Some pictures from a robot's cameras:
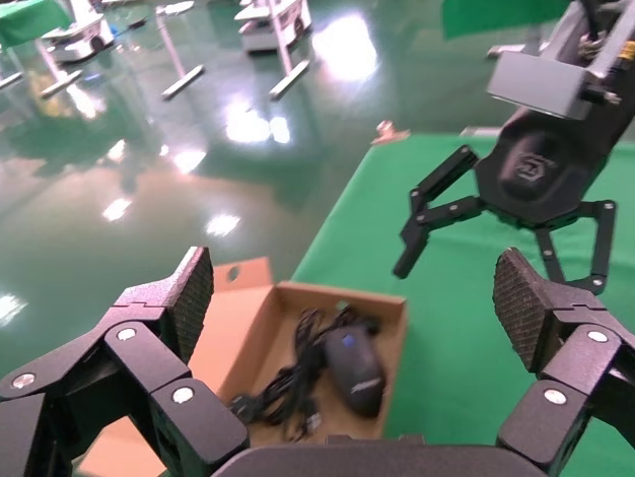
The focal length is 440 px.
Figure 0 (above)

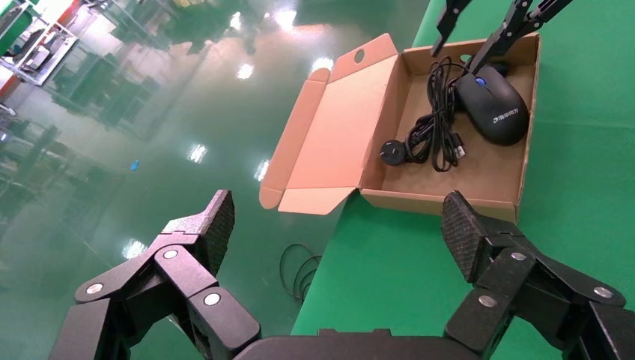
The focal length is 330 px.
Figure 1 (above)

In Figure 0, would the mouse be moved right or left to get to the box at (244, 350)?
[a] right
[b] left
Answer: [b]
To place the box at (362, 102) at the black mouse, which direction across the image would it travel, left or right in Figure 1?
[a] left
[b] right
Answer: [b]
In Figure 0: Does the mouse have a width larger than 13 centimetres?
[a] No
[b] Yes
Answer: [a]
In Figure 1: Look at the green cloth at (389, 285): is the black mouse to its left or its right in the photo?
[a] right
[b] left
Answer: [a]
